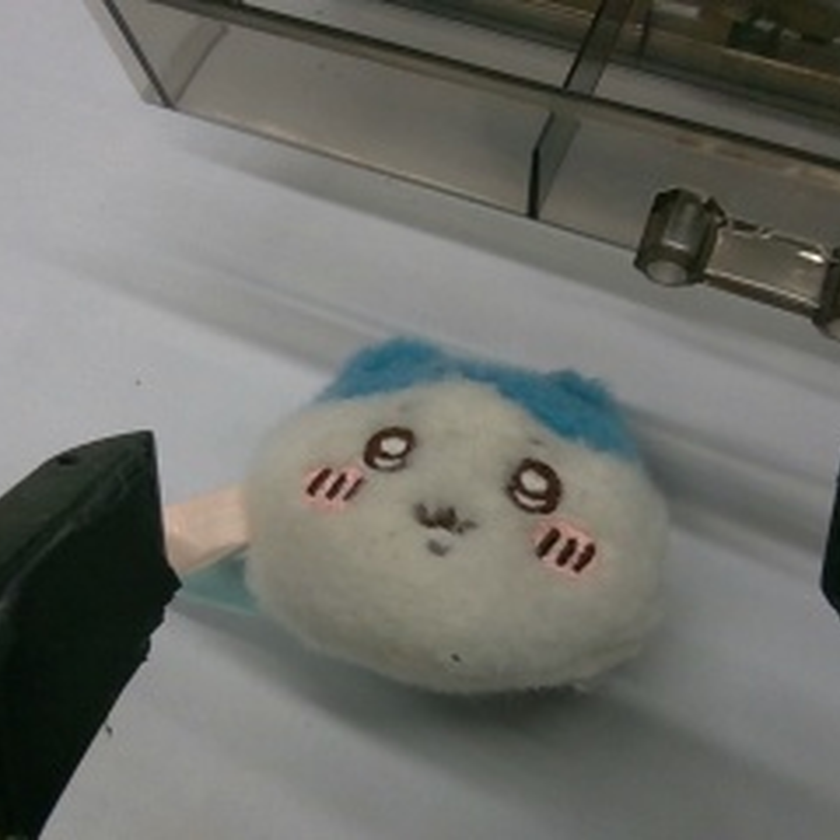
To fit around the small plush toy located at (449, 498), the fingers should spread 6 cm.
